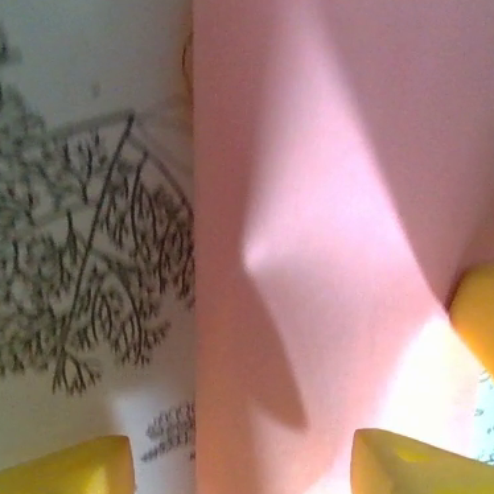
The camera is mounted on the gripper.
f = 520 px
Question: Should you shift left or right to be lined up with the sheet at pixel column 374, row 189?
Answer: Right.

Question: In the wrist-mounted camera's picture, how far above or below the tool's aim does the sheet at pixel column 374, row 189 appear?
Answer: Up: 0.040 metres.

